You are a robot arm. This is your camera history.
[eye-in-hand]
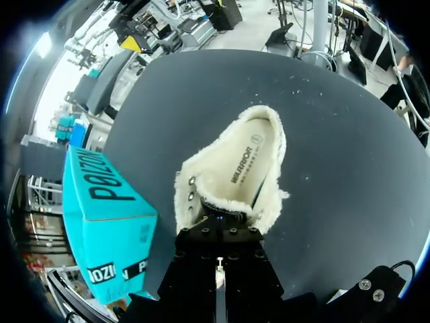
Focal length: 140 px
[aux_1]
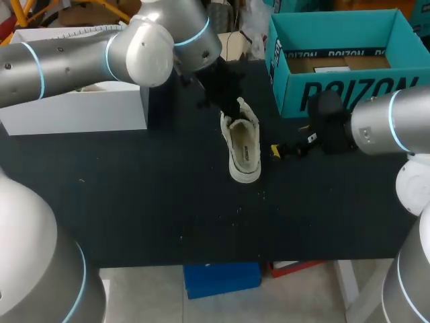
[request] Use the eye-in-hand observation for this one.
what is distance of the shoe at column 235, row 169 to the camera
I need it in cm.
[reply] 17.9
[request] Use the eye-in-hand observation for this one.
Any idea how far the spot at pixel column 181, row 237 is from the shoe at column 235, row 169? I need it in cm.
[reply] 11.5
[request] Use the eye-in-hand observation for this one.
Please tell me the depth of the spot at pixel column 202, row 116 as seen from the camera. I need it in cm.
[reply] 25.2
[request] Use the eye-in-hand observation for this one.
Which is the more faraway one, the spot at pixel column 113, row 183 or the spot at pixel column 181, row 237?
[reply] spot at pixel column 113, row 183
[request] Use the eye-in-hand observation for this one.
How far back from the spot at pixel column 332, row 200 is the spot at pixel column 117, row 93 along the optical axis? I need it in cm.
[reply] 179.6
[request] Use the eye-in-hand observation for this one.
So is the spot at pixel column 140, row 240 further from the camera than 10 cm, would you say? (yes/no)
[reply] yes
